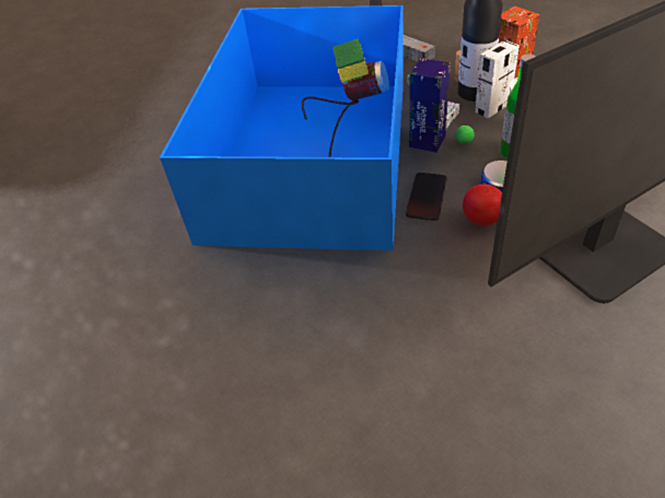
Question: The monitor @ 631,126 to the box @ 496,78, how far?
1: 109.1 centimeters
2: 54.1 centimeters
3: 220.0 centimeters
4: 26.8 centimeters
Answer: 2

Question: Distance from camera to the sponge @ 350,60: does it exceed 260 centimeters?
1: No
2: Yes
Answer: 1

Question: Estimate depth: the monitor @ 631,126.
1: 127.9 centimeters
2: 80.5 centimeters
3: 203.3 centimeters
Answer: 2

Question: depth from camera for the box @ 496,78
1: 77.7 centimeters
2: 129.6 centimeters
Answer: 2

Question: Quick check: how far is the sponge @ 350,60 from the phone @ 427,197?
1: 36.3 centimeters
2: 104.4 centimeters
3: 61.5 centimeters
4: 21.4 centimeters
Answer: 1

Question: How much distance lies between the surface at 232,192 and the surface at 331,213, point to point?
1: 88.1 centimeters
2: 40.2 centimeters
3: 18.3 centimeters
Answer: 3

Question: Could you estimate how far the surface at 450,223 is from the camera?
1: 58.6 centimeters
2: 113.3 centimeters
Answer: 2

